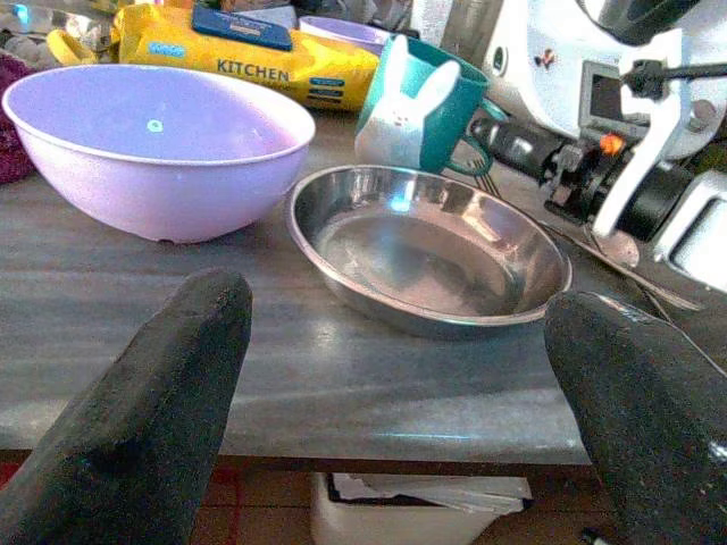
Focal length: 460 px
- distance the point at (x=629, y=391) to the point at (x=393, y=189) (cm): 25
- the point at (x=627, y=282) distance from lens (cm): 32
- camera range to the point at (x=629, y=391) (cm): 7
- measured depth of the point at (x=620, y=383) (cm): 7
- extra camera distance the point at (x=393, y=189) compared to the point at (x=704, y=194) (cm): 6
- distance between the point at (x=627, y=282) and the point at (x=704, y=194) (cm): 8
